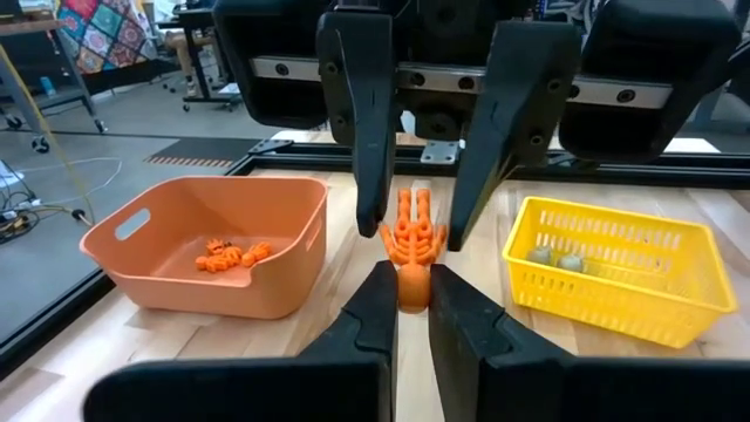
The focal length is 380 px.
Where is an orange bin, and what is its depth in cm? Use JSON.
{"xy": [243, 210], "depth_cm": 43.2}
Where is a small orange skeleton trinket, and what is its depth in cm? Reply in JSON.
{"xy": [415, 242], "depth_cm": 10.6}
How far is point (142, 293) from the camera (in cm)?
33.9
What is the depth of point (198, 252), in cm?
43.0
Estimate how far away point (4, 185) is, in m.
2.637
